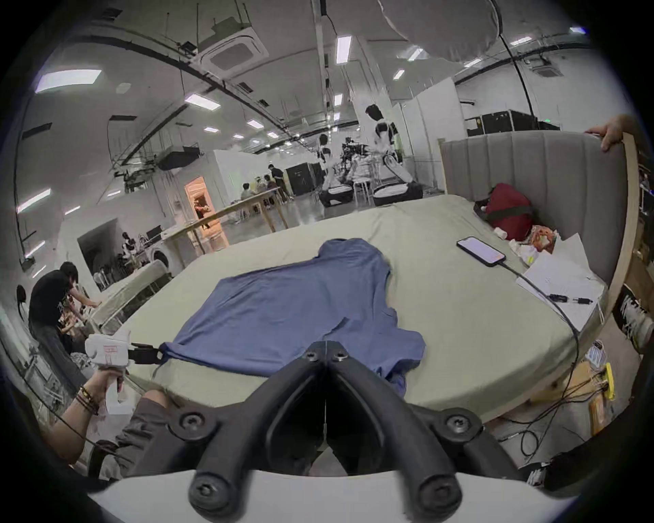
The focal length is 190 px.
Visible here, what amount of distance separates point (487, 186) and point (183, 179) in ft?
29.545

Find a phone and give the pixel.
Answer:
[482, 251]

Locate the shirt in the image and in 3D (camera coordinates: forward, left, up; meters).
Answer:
(290, 311), at (0.462, 0.091, -0.123)

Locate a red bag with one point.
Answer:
(509,208)

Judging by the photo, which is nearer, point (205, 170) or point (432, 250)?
point (432, 250)

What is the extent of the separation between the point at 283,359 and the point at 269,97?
9.772 m

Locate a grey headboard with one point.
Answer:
(530, 169)

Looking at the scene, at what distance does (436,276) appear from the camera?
433mm

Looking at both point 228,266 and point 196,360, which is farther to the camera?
point 228,266

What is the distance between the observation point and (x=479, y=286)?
13.69 inches

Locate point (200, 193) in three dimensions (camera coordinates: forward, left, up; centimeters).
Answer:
(637.6, 506.0, 271.5)

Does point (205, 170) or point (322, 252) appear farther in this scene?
point (205, 170)

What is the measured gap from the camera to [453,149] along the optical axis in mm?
813

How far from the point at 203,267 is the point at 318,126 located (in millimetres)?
8678

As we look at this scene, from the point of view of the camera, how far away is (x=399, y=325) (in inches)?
13.44

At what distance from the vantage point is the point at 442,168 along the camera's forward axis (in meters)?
1.018

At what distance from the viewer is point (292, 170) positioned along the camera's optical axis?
7.498 meters

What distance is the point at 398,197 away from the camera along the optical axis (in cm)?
236.6

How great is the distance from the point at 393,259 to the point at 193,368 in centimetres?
62.0

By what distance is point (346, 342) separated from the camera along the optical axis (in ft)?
1.098

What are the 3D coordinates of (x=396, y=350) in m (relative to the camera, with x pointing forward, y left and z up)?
(0.278, -0.112, -0.143)
